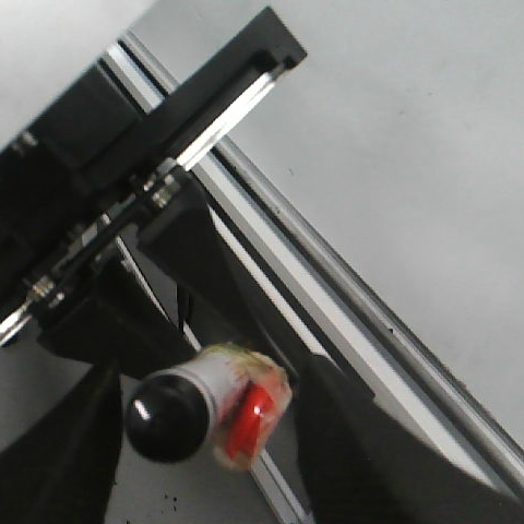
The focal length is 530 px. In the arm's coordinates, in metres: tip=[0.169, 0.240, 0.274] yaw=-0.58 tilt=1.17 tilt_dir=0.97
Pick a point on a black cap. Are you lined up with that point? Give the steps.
Black cap: pixel (167, 417)
Where the gripper would land, going straight down: (217, 443)
Error right in the image ≈ -0.010 m
Error up in the image ≈ -0.016 m (measured parallel to the ground, though from here the point appears above the landing spot)
Image right, in the arm's axes = (cos(yaw), sin(yaw)) = (cos(-0.58), sin(-0.58)) = (0.836, -0.548)
Image up, in the arm's axes = (-sin(yaw), cos(yaw)) = (0.548, 0.836)
Move = error right · image right + error up · image up = -0.010 · (0.836, -0.548) + (-0.016) · (0.548, 0.836) = (-0.017, -0.008) m
New position = tip + move = (0.169, 0.240) + (-0.017, -0.008) = (0.152, 0.232) m
Length of the move = √((-0.017)² + (-0.008)²) = 0.019 m
Lined up (within 0.02 m)? 0.019 < 0.02, so yes
